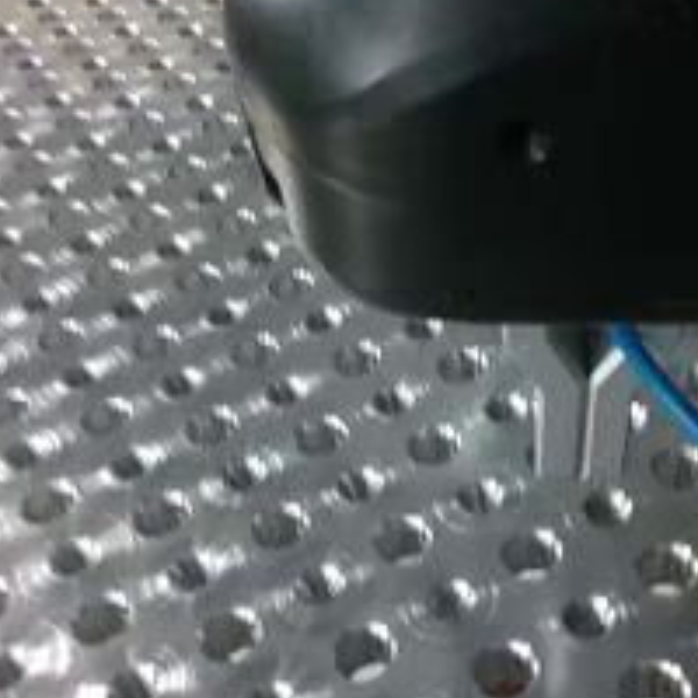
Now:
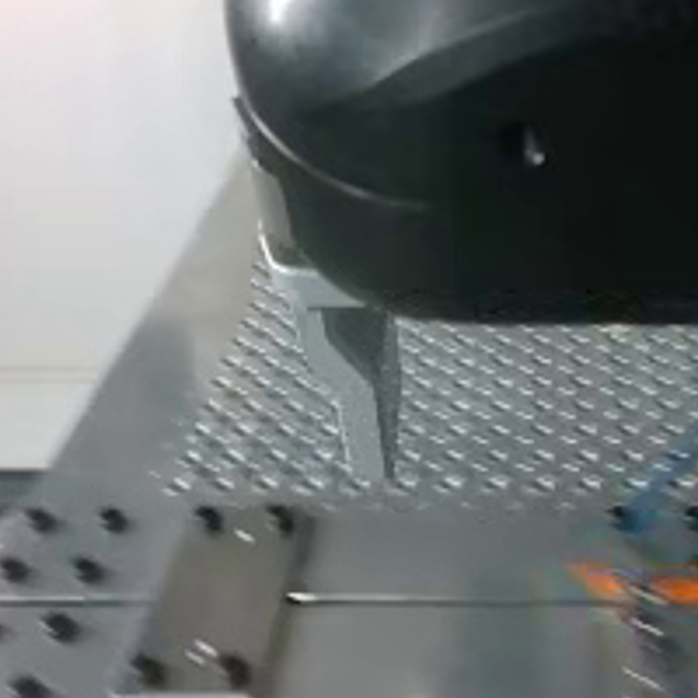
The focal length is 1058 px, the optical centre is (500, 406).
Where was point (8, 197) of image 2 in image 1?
out of view
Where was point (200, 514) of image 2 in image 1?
out of view
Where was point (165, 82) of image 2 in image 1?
out of view
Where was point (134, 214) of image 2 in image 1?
out of view
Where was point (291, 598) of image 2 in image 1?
out of view
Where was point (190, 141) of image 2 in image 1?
out of view
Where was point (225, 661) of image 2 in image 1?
out of view
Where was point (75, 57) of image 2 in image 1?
out of view
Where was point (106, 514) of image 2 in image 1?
out of view
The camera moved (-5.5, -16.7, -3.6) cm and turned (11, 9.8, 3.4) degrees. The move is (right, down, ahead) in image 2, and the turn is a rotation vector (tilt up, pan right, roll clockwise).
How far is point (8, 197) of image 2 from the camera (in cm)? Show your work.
Match in image 1: out of view, so can't triangulate
Depth: about 161.8 cm
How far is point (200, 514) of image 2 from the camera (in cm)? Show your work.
Match in image 1: out of view, so can't triangulate
Depth: about 43.4 cm
